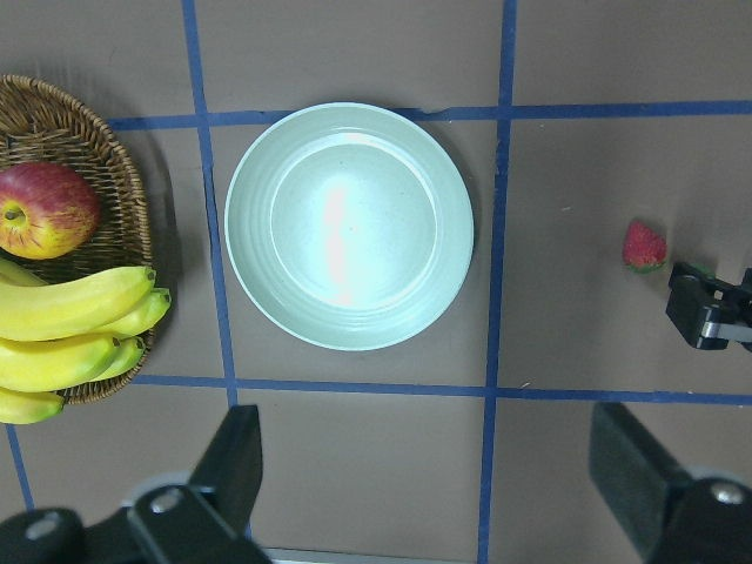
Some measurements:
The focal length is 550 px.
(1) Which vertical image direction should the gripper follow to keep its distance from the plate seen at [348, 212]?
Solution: down
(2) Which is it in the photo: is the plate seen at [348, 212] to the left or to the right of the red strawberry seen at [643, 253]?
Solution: left
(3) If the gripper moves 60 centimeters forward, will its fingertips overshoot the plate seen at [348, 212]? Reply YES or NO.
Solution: YES
